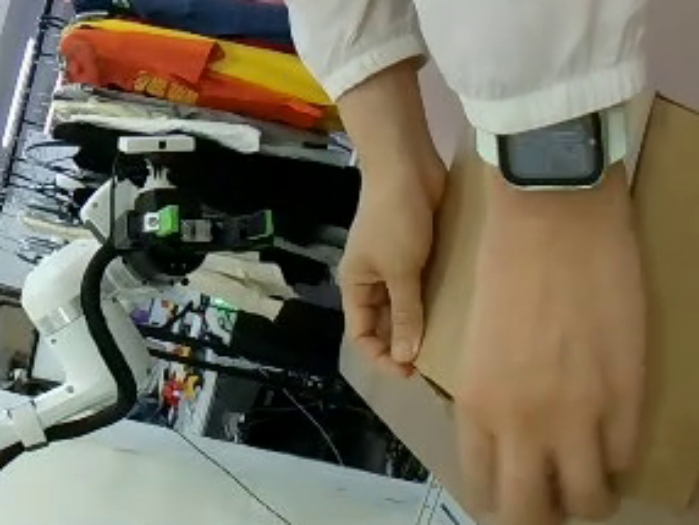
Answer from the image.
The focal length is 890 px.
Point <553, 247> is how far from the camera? roughly 35.5 centimeters
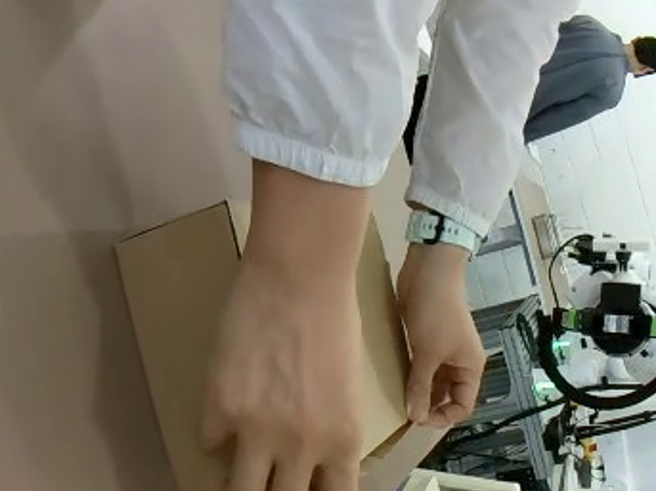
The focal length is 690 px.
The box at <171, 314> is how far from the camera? roughly 40.2 centimeters
